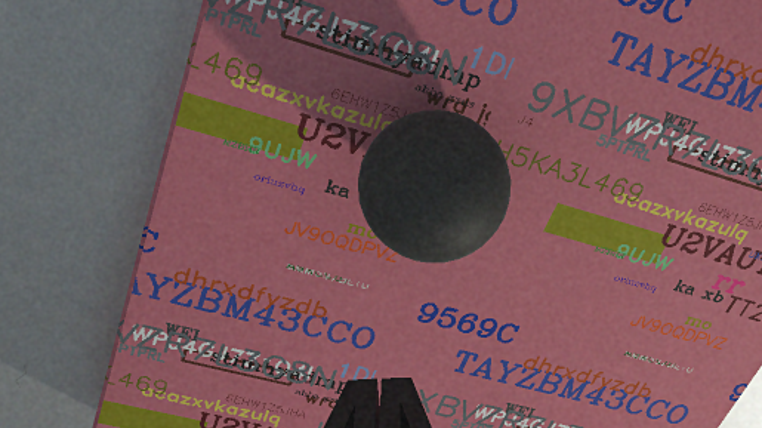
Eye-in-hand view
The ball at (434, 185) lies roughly 3.9 centimeters from the fingertips.
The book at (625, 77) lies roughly 8.3 centimeters from the fingertips.
